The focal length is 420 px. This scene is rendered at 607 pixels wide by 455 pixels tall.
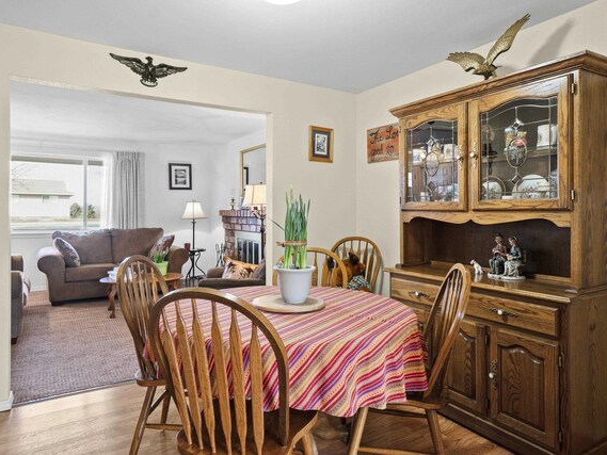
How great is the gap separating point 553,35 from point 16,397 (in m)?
3.91

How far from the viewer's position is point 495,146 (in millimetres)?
2329

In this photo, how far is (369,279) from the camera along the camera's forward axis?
356 cm

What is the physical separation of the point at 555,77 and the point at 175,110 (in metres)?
3.83

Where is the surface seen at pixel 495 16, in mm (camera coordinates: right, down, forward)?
(1071, -1179, 2362)

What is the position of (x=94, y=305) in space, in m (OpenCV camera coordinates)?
(-2.68, 1.00, 5.39)

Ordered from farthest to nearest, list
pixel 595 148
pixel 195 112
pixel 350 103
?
1. pixel 195 112
2. pixel 350 103
3. pixel 595 148

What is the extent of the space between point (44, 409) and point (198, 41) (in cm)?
248

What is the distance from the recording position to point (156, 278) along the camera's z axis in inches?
91.7

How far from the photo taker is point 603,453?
6.72ft

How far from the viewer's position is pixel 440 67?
308cm

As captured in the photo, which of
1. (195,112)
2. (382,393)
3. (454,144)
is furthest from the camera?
(195,112)

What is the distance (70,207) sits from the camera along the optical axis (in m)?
6.65

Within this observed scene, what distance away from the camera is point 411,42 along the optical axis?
2715 mm

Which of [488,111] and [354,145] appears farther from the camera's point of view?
[354,145]

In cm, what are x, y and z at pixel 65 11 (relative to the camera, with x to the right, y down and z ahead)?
(-131, -119, 232)

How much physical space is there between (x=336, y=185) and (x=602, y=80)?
84.6 inches

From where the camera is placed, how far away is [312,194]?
369cm

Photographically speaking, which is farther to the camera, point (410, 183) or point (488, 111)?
point (410, 183)

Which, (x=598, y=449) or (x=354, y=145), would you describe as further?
(x=354, y=145)

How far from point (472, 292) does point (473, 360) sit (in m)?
0.37

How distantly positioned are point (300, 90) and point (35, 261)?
513 cm

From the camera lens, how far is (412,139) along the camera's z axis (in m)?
2.84
